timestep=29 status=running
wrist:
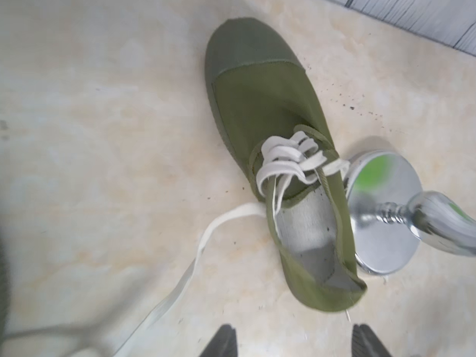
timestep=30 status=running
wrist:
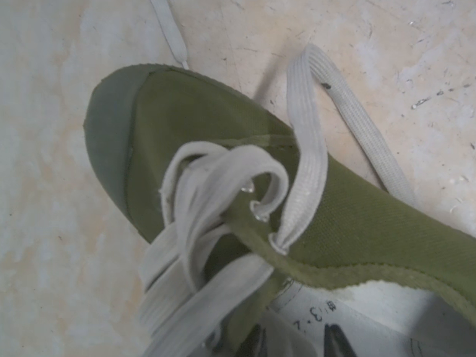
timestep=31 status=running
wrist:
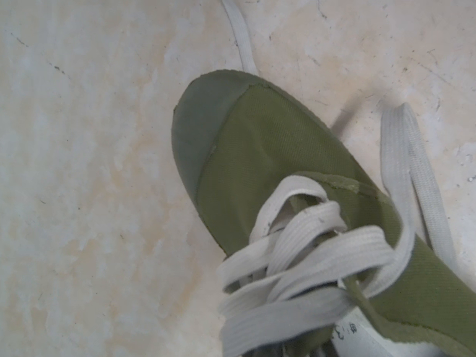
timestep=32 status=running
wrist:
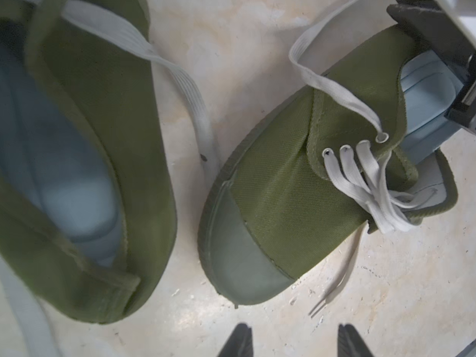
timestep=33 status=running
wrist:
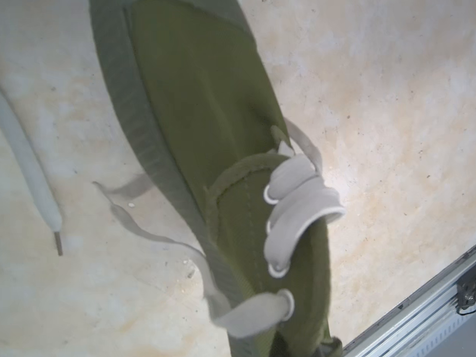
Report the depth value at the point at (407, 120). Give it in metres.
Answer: 0.247m.
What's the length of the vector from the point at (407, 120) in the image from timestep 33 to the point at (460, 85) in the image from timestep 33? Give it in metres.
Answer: 0.080m.
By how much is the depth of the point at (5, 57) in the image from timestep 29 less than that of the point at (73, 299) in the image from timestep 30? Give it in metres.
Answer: 0.037m.
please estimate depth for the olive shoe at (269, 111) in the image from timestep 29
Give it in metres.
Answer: 0.209m.
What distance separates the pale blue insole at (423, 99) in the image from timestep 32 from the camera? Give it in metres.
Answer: 0.149m.
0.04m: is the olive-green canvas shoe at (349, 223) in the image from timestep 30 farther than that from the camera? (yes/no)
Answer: Yes.
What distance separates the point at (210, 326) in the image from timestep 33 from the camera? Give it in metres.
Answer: 0.261m.
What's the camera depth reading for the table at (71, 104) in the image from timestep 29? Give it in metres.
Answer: 0.212m.
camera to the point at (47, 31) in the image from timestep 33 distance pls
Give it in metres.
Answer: 0.176m.
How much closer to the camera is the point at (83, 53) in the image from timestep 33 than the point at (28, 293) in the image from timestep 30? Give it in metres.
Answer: 0.081m.
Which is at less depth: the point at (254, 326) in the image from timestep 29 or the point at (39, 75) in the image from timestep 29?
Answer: The point at (39, 75) in the image from timestep 29.
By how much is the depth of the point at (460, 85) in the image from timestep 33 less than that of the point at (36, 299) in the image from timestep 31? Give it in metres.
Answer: 0.078m.
